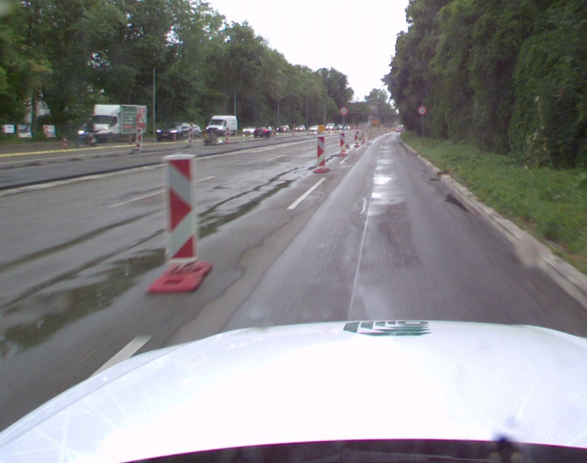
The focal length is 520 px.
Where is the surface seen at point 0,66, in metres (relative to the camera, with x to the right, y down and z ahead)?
(-18.88, -10.95, 36.32)

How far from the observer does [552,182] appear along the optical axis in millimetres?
9034

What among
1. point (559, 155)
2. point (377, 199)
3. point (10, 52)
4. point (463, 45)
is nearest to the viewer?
point (377, 199)

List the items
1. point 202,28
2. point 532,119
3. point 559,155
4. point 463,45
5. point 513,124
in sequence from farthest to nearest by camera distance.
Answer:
point 202,28, point 463,45, point 513,124, point 532,119, point 559,155

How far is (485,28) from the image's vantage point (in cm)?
1816

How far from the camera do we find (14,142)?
35822 millimetres

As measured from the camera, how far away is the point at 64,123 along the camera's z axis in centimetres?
4398

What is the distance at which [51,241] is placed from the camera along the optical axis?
7694 mm

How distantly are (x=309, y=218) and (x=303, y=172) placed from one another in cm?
899

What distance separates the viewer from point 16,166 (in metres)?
19.5

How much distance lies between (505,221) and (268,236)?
3.37 meters

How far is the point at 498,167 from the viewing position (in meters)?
13.7

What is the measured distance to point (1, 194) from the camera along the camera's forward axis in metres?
13.3

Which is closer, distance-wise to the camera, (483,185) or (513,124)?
(483,185)

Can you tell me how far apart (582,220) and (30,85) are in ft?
129

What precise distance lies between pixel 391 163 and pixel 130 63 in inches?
1499

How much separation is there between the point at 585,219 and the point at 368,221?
3242 millimetres

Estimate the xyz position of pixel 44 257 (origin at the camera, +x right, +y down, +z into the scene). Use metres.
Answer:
(-2.81, 0.22, 6.81)

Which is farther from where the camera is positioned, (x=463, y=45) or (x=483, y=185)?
(x=463, y=45)

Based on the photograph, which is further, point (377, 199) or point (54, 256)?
point (377, 199)

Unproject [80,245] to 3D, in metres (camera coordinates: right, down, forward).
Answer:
(-2.64, 0.11, 7.38)

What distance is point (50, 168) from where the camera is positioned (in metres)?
18.2

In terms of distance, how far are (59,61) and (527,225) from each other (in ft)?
142
